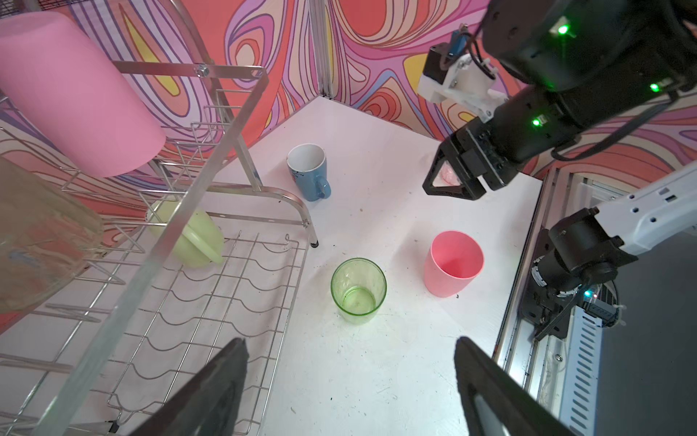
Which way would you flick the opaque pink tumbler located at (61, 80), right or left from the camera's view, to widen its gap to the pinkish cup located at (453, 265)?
Left
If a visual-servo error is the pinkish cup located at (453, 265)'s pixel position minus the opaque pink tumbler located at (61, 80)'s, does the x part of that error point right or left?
Right
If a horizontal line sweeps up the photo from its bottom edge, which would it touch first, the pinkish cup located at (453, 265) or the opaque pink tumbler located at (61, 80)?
The pinkish cup
